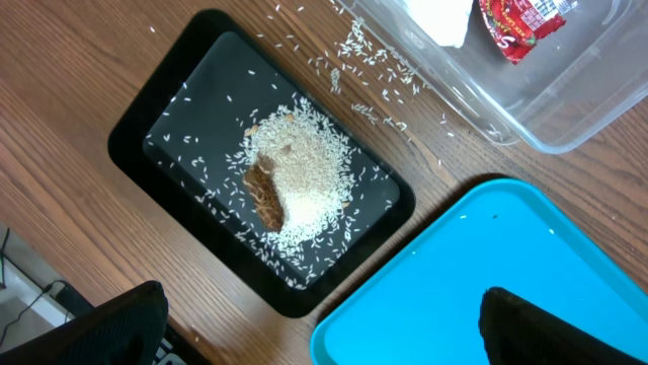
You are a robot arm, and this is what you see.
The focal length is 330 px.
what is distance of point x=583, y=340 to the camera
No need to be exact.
64 mm

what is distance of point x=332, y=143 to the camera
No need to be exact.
334 mm

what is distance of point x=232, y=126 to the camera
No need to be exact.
343 mm

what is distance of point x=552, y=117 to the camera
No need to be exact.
272 mm

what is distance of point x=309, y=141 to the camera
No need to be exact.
336 mm

